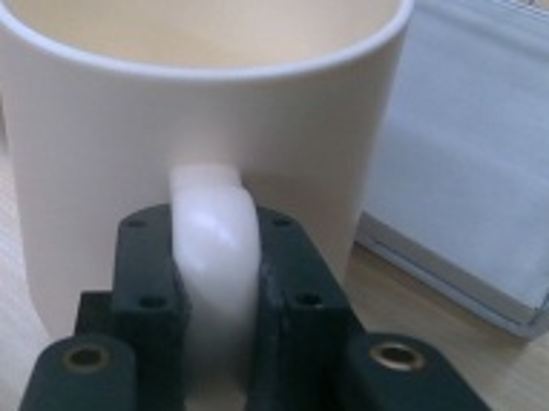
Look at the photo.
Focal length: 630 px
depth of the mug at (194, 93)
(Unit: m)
0.090 meters
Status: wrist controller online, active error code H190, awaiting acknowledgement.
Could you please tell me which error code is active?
The active error code is H190.
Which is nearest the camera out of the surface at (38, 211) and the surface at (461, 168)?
The surface at (38, 211)
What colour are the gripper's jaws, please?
Black or dark grey
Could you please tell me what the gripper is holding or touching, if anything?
The mug's handle
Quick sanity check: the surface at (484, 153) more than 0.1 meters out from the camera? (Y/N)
Y
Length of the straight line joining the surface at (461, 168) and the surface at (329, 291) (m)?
0.167 meters
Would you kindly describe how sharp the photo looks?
Slightly blurry and grainy
